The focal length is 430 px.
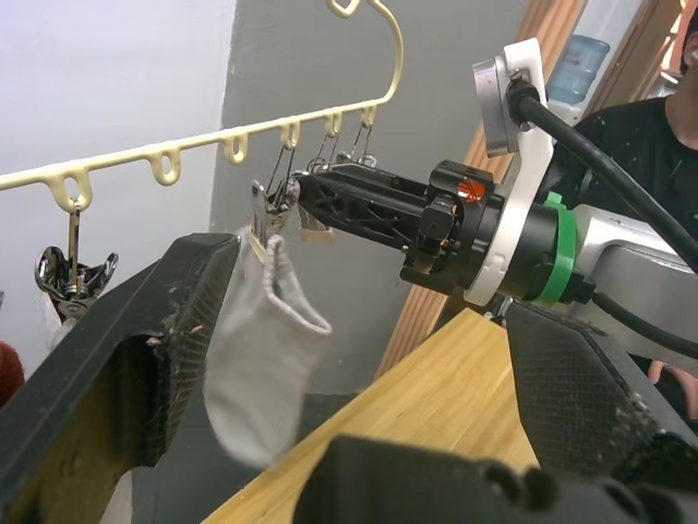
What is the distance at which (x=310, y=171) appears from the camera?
19.4 cm

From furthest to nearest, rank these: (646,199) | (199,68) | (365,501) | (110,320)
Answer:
(199,68)
(646,199)
(110,320)
(365,501)

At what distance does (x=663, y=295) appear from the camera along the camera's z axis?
174 millimetres

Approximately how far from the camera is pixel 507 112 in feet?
0.533

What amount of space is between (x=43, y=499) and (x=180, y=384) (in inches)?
0.86

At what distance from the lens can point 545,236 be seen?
7.12 inches

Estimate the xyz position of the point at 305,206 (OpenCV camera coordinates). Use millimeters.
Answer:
(-18, -25, 198)

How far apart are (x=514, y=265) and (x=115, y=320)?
0.524 ft

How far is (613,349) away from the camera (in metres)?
0.075

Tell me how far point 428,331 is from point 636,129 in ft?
2.056

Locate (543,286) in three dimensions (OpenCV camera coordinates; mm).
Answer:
(84, 10, 183)

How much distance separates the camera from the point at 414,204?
0.182 metres

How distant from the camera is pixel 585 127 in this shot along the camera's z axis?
914 mm

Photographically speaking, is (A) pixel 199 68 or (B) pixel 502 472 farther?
(A) pixel 199 68

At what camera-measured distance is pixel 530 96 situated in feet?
0.495

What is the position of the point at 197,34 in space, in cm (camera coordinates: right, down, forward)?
(-25.8, -39.7, 74.7)

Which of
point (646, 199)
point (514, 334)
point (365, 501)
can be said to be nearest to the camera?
point (365, 501)

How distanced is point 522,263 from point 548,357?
0.344 ft

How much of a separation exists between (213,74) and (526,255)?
0.793m

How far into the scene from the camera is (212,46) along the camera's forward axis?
0.786 metres

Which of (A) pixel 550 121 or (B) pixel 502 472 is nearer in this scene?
(B) pixel 502 472

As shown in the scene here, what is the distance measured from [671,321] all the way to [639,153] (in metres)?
0.851

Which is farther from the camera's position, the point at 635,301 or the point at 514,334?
the point at 635,301
